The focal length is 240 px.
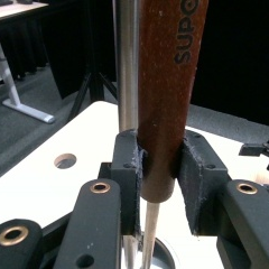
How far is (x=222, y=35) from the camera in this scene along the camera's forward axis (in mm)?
1384

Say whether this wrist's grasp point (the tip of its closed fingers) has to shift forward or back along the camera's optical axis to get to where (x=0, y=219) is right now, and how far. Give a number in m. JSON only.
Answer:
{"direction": "forward", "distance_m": 0.333}

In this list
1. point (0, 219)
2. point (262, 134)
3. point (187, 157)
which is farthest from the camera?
point (262, 134)

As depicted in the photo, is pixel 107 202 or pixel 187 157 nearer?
pixel 107 202

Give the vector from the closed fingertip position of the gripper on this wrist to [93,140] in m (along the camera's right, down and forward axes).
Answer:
(-0.114, 0.008, 0.506)

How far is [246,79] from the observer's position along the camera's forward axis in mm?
1452

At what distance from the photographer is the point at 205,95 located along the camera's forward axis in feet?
5.413

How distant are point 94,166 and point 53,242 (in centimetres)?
49.0

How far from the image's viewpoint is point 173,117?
3.29 inches

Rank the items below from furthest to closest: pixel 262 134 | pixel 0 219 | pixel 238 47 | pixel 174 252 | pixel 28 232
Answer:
pixel 262 134 > pixel 238 47 > pixel 0 219 > pixel 174 252 > pixel 28 232

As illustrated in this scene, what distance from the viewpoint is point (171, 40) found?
0.219 ft

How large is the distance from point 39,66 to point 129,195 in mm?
3005

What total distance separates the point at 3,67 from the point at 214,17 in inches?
61.24

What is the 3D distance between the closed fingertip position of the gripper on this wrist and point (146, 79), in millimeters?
45

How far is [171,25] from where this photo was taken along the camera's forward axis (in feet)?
0.211

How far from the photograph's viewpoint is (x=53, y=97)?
2237 mm

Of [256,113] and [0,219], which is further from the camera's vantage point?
[256,113]

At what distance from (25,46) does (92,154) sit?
2.406 meters

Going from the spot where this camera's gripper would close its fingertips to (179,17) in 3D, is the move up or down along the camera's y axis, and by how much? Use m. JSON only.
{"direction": "up", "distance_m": 0.038}

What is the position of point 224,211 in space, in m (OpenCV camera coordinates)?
(0.026, 0.022, 0.071)

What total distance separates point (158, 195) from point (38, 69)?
2.945m

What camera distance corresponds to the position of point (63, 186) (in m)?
0.504

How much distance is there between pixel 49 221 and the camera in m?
0.440

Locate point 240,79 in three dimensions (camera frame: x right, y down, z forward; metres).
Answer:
(0.645, -0.338, 1.469)

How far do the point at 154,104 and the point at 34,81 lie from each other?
267.9 centimetres

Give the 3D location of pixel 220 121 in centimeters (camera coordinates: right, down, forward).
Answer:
(61.1, -9.2, 172.6)

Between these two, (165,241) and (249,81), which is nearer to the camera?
(165,241)
